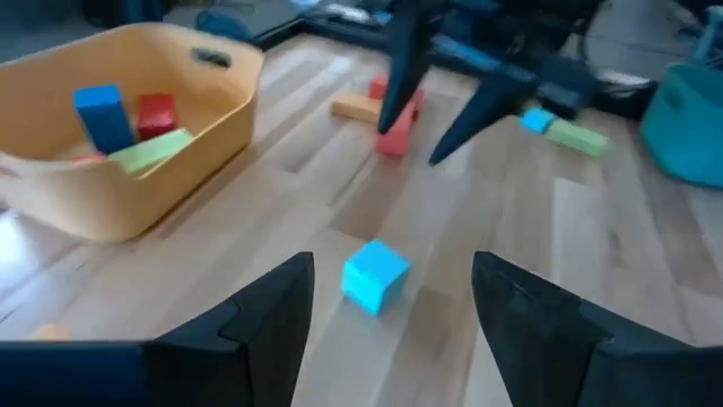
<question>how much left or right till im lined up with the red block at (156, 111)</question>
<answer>Left by 19.6 centimeters.</answer>
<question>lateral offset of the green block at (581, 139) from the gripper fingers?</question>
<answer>Right by 23.3 centimeters.</answer>
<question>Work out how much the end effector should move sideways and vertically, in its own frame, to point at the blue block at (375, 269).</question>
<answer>Left by 0.3 centimeters, down by 5.9 centimeters.</answer>
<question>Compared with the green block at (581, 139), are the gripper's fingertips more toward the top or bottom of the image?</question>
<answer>Bottom.</answer>
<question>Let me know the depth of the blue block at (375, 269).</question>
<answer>Roughly 22.7 centimeters.</answer>
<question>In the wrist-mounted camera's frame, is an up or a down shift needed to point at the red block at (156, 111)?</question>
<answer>Up.</answer>
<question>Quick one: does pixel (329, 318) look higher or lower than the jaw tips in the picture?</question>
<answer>Lower.</answer>
